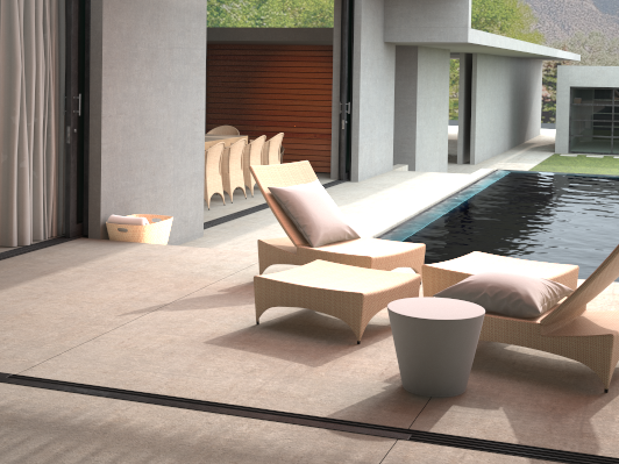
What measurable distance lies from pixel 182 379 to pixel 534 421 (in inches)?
67.1

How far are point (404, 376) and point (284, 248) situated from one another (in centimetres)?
257

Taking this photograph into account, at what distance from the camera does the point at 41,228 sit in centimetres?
890

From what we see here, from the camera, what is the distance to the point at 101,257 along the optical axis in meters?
8.35

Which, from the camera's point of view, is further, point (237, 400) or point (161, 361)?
point (161, 361)

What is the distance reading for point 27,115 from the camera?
864 cm

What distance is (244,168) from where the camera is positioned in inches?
571

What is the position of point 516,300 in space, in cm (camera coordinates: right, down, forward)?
(107, 35, 542)

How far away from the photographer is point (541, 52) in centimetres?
2802

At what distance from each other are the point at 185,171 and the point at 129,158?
4.01 ft

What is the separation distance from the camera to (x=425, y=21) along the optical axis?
57.8 ft

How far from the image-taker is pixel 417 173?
1850 centimetres

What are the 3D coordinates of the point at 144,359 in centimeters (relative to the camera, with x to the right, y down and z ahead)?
(-87, 67, 553)

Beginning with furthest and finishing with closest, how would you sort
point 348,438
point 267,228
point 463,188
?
point 463,188 > point 267,228 > point 348,438

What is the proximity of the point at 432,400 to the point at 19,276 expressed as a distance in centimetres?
376

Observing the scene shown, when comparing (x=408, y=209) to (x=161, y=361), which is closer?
(x=161, y=361)

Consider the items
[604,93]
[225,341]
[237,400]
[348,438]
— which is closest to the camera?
[348,438]

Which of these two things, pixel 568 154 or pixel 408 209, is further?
pixel 568 154

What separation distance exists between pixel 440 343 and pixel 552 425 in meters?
0.61

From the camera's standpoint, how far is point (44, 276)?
7.58 meters

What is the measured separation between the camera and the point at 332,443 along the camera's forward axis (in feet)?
14.2

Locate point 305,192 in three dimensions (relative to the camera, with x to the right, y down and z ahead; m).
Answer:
(-0.03, -0.30, 7.63)

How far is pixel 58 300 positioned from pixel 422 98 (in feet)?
49.9
